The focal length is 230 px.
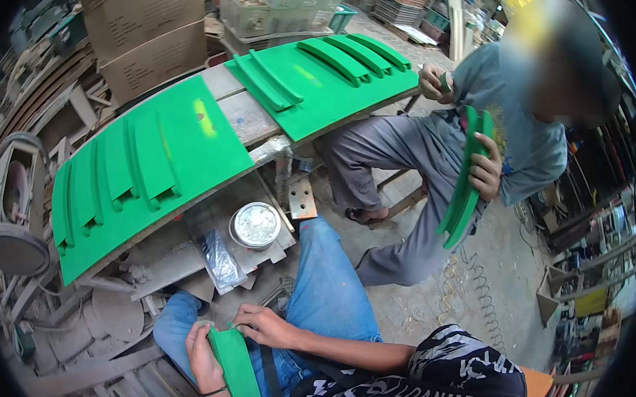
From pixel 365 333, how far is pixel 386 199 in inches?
34.30

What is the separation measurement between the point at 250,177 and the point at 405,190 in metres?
0.899

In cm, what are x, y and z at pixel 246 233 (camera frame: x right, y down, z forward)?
(-19.5, 9.7, 59.1)

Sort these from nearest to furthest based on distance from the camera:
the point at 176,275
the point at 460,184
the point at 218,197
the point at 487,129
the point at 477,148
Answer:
the point at 487,129 < the point at 477,148 < the point at 460,184 < the point at 176,275 < the point at 218,197

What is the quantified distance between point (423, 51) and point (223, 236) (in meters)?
3.078

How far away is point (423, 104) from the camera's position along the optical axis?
5.261 ft

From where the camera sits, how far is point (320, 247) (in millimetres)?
544

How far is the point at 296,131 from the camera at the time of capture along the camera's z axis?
48.4cm

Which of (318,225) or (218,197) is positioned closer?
(318,225)

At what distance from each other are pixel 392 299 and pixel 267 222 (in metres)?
0.783

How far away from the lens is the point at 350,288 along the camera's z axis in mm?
469

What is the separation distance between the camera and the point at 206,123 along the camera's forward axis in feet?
1.539

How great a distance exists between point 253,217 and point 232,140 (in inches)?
9.39

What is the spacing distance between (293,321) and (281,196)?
1.311 feet

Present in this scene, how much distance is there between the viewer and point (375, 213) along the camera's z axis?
39.24 inches

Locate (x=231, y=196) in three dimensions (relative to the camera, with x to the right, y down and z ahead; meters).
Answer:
(-0.306, -0.007, 0.762)

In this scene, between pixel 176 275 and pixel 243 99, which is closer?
pixel 243 99

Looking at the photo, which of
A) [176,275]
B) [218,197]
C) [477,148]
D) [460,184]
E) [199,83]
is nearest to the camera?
[477,148]

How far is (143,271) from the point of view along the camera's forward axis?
533 millimetres

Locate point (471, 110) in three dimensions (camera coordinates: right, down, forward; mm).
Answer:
(302, -172, 341)

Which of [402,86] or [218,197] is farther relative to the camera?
[218,197]

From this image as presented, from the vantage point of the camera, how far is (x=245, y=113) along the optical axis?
503 millimetres

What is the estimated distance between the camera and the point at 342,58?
613 millimetres
